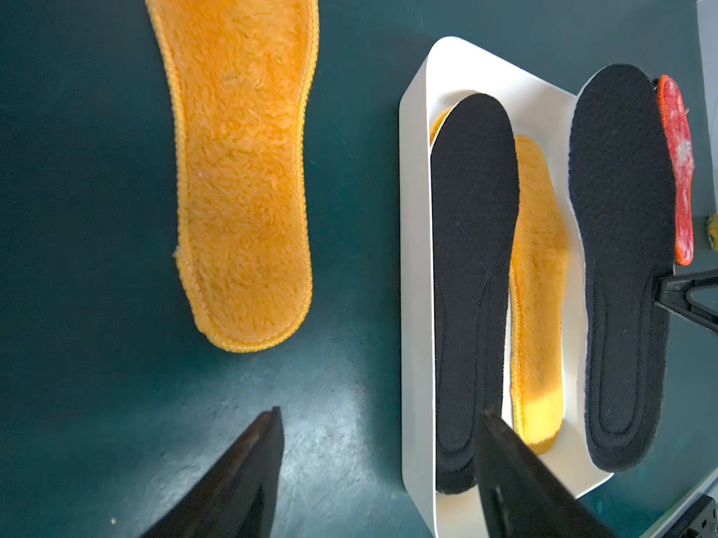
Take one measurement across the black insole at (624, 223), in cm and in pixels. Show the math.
Actual size: about 22.5 cm
Opposite edges: (613, 65), (641, 458)
Size in pixels = sqrt((641 - 613)^2 + (458 - 65)^2) = 394 px
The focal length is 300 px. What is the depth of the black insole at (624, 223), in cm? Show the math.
Depth = focal length * actual size / size in pixels = 300 * 22.5 / 394 = 17.1 cm
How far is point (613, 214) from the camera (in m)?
0.18
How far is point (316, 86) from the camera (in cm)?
17.1
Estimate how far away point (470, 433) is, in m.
0.18
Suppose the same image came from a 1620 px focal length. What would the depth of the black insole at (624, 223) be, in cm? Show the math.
Depth = focal length * actual size / size in pixels = 1620 * 22.5 / 394 = 92.5 cm
